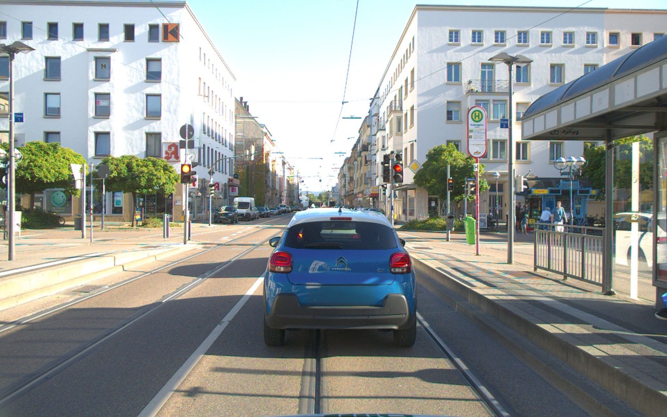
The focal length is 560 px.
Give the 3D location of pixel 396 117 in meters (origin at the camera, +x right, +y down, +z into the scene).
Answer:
(5.87, -8.47, 56.98)

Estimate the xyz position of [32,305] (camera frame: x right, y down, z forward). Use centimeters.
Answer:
(-475, 148, 869)

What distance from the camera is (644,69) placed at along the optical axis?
17.4 ft

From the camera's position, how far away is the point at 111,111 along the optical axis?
47.3 meters

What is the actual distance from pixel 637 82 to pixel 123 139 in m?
47.4

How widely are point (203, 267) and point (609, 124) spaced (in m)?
10.0

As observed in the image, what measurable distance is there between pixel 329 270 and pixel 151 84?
1810 inches

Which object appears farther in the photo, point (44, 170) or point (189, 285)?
point (44, 170)

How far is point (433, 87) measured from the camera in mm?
48441

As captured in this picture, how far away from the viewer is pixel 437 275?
36.3ft

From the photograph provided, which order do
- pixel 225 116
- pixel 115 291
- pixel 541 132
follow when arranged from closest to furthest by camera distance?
pixel 541 132 → pixel 115 291 → pixel 225 116

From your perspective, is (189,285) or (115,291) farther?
(189,285)

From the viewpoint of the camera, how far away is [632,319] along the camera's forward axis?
20.5 ft

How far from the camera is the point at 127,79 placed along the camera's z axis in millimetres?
47686

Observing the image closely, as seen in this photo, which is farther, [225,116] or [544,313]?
[225,116]

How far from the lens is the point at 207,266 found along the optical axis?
568 inches

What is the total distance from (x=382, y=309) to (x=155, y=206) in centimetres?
4934

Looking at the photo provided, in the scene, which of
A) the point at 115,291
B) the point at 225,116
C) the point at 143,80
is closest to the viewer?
the point at 115,291

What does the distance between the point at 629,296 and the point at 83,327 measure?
7.51 meters

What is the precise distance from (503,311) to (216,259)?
35.5 feet

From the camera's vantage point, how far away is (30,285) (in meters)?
9.29

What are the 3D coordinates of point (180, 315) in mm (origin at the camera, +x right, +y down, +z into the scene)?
(-2238, 1477, 7920)

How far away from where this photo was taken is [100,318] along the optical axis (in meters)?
7.72
